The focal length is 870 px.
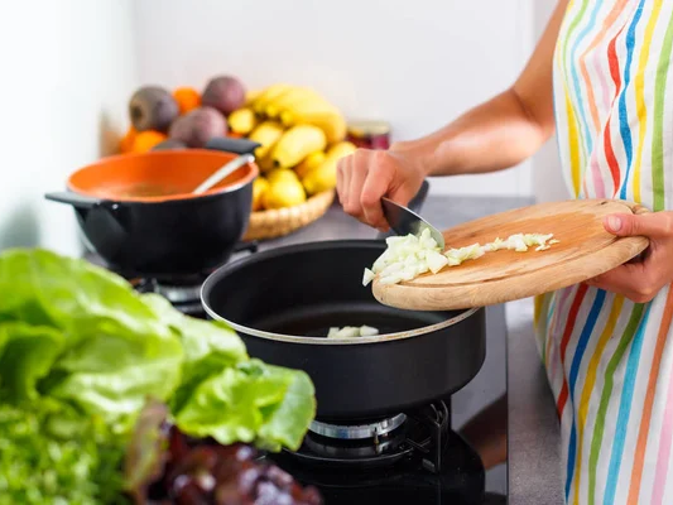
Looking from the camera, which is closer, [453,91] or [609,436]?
[609,436]

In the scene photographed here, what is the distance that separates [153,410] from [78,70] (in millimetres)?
1130

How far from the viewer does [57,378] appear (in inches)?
19.3

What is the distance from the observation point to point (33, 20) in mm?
1235

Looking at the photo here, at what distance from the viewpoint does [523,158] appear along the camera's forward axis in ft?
4.43

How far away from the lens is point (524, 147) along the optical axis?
1.34 m

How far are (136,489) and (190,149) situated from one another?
107 cm

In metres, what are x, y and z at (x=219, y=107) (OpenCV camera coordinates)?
(-0.23, -0.28, 1.71)

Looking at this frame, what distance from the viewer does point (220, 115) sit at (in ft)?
5.43

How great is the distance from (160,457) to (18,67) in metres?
0.85

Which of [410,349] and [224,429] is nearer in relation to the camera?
[224,429]

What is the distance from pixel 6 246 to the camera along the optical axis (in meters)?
1.11

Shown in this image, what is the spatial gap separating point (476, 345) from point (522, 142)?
1.79 ft

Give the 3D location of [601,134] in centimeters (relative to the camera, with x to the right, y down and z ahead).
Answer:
(32, -14, 105)

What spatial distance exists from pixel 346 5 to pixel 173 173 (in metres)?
0.62

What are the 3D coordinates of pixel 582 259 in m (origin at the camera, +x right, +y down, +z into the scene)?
(0.23, 0.01, 0.82)

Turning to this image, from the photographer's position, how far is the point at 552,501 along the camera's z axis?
0.89 metres

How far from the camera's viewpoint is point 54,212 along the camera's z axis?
131 centimetres

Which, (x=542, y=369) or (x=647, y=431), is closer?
(x=647, y=431)

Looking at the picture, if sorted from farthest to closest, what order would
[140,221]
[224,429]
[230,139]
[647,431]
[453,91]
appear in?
[453,91]
[230,139]
[140,221]
[647,431]
[224,429]

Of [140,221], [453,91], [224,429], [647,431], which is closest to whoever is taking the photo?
[224,429]

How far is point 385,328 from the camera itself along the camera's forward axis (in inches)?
44.9

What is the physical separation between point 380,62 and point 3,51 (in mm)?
899
